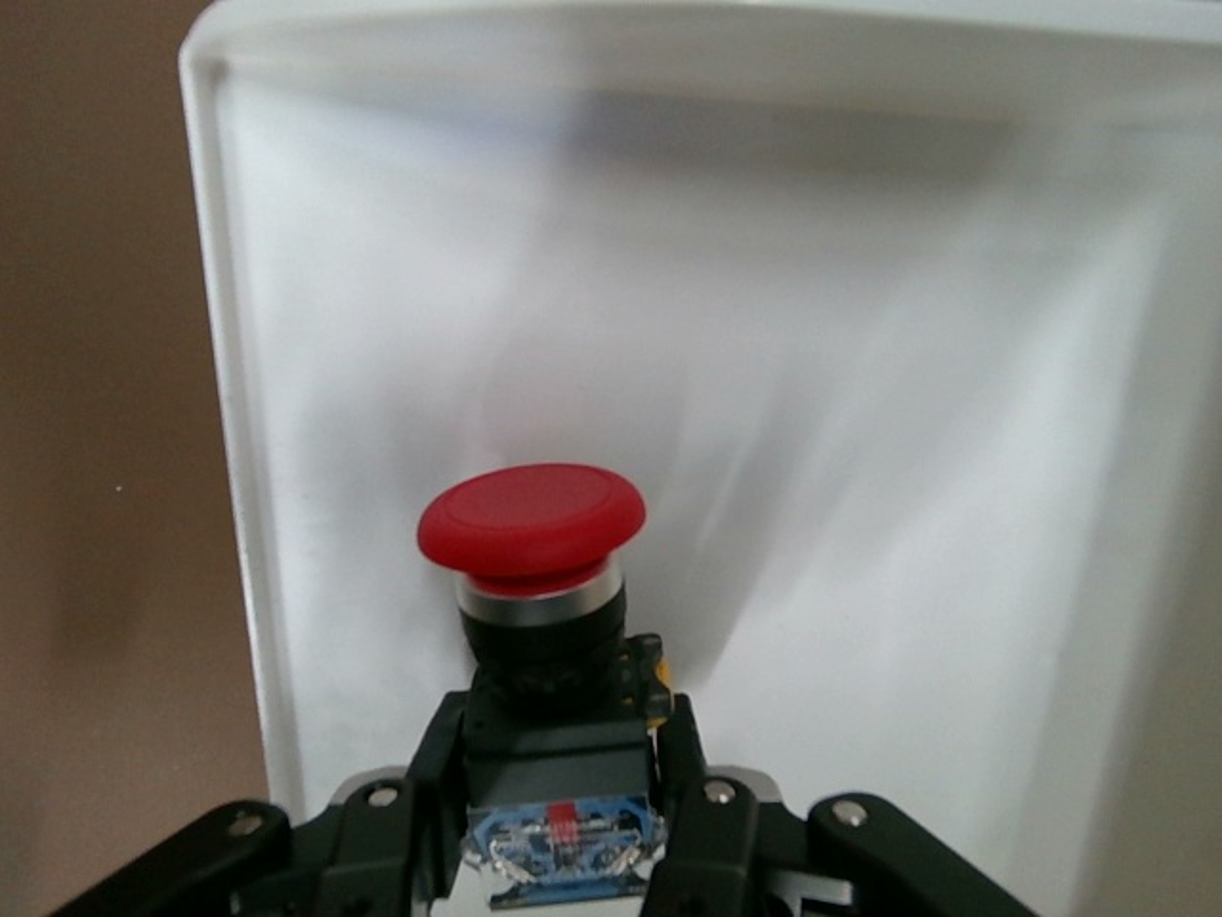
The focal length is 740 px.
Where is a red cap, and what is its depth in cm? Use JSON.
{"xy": [537, 530], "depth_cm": 12.3}
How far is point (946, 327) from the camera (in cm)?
17.7
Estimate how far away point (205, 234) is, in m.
0.168
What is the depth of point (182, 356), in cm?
27.3
